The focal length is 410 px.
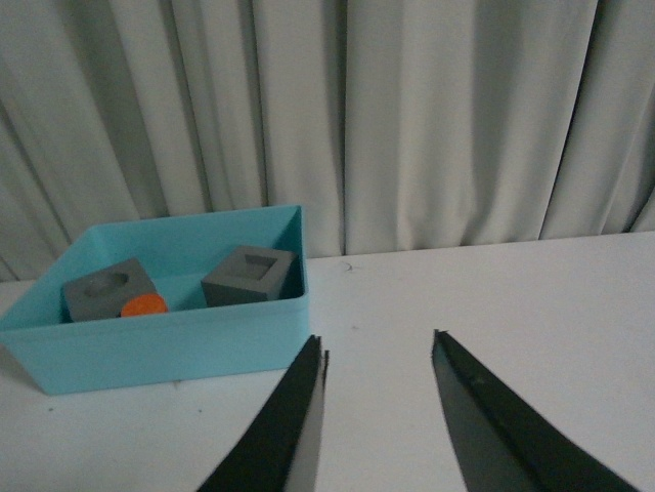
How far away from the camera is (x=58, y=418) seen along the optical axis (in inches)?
16.84

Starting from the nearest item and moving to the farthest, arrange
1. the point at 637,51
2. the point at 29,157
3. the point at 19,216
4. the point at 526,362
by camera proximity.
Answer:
the point at 526,362, the point at 637,51, the point at 29,157, the point at 19,216

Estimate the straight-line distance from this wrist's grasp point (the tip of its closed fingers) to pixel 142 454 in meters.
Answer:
0.381

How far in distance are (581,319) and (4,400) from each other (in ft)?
2.267

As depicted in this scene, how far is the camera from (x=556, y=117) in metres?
0.542

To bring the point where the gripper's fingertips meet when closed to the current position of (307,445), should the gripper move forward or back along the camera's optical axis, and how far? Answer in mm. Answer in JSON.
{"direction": "back", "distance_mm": 24}

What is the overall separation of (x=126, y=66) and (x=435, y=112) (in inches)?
16.06

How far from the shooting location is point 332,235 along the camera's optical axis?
655 mm

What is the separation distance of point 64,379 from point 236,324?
20.8 centimetres

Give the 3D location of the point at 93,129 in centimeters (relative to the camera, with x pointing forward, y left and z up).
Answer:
(54.3, 31.5, 16.3)

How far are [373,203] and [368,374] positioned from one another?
0.266 m

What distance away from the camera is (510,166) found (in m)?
0.591

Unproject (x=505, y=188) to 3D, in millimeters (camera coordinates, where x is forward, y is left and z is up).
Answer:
(612, -267, 95)

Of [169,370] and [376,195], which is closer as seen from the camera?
[169,370]

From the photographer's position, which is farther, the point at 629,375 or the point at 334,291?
the point at 334,291

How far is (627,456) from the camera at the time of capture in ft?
1.173

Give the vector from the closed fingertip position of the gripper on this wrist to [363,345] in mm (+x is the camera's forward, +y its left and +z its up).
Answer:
(394, -35, -92)

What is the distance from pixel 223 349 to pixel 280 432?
1.278 feet

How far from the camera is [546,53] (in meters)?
0.500

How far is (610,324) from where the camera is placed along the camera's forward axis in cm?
49.9

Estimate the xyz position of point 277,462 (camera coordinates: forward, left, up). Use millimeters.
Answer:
(62, 8, -32)

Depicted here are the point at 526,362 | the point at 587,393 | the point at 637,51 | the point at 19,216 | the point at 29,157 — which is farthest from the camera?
the point at 19,216

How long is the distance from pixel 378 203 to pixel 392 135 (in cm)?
10.7

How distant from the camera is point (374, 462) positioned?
366 millimetres

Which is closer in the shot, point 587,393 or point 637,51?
point 587,393

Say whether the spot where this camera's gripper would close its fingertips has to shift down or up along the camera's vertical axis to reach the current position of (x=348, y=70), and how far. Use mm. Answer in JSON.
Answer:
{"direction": "up", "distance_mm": 249}

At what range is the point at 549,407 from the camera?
1.329 feet
